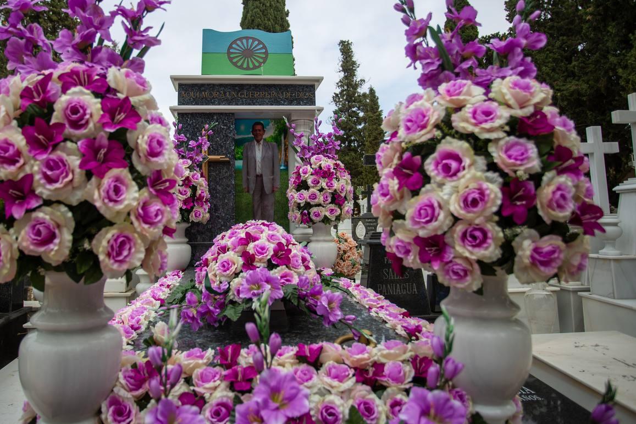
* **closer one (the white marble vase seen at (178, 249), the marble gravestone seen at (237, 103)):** The white marble vase.
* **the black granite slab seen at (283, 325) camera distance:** 1.91 m.
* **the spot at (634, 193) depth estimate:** 2.81 m.
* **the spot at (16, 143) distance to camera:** 1.20 m.
